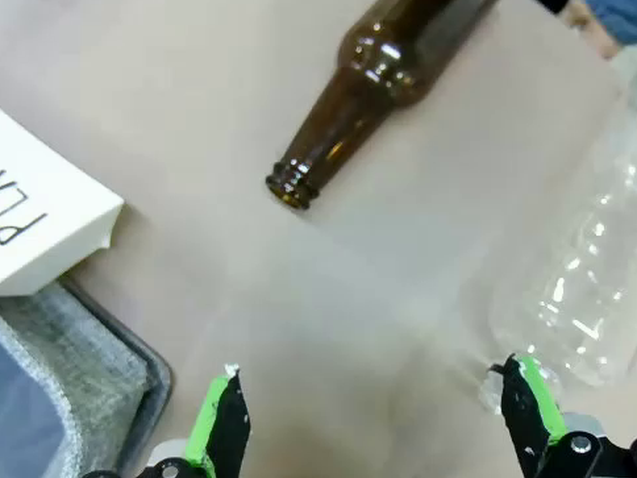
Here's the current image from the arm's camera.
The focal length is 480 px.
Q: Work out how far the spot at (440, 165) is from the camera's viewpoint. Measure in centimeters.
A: Roughly 26.7 centimeters.
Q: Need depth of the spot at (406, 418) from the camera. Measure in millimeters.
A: Maybe 244 millimeters.
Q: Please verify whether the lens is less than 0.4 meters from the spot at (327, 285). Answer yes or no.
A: yes
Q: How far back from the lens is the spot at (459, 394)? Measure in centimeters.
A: Maybe 24.8 centimeters.
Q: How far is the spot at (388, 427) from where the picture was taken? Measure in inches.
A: 9.6 inches or so.
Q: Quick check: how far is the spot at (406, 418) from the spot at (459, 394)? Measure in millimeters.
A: Somewhere around 33 millimeters.
